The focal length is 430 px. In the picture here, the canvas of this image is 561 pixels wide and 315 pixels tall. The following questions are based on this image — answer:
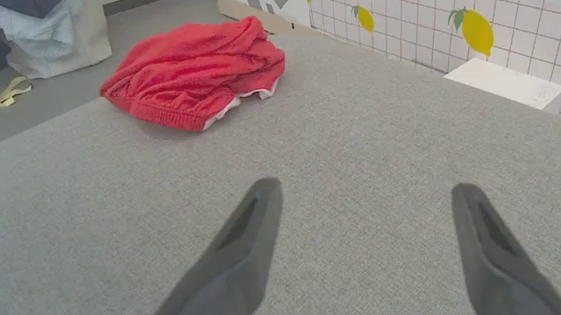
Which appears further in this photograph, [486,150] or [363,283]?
[486,150]

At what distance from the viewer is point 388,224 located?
283mm

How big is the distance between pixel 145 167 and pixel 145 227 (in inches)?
2.88

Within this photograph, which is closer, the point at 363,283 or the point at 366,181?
the point at 363,283

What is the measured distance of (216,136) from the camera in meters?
0.404

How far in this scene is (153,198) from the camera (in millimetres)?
351

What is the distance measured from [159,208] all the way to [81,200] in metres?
0.071

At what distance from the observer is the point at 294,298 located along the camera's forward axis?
0.833ft

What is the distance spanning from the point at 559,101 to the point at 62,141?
83.7 centimetres

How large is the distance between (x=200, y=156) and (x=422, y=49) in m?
0.812

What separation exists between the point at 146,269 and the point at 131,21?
1.741m

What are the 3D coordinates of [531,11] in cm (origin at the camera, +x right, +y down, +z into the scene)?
(48.7, -28.5, 77.1)

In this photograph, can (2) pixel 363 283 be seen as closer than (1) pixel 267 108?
Yes

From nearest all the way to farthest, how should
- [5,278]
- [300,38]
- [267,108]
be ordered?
[5,278]
[267,108]
[300,38]

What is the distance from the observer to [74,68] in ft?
5.078

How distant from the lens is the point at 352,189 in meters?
0.316

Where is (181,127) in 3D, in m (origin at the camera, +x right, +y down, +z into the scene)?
(-0.085, -0.027, 0.401)

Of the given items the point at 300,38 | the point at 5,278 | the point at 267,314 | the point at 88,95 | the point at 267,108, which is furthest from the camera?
the point at 88,95

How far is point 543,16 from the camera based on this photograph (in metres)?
0.756

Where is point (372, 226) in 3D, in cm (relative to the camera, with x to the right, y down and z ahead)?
(6.2, 4.6, 28.4)

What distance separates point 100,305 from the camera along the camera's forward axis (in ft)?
0.931

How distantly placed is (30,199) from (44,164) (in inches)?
1.90

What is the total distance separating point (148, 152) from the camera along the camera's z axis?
403 millimetres
